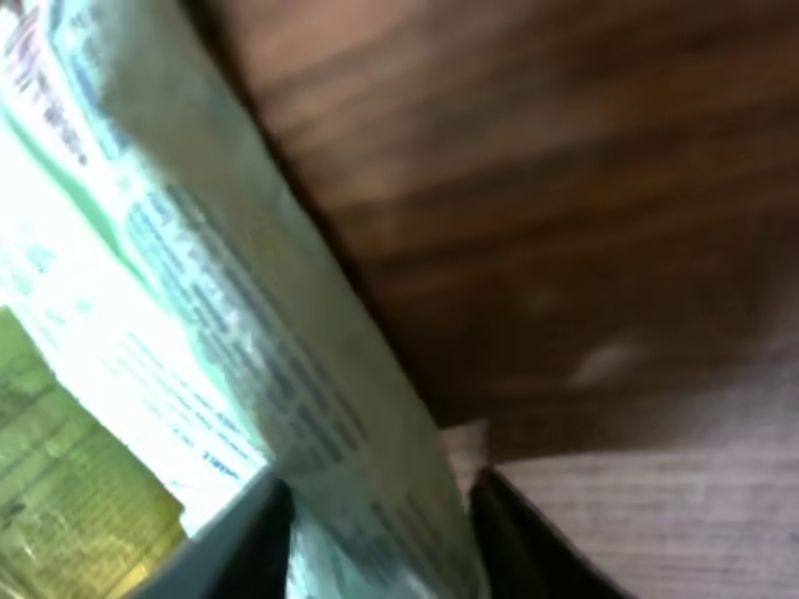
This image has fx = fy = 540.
[INFO] the packet near (x=168, y=285) left or right of hand: left
[INFO] vertical aim offset for the packet near (x=168, y=285), gripper frame: 0.041 m up
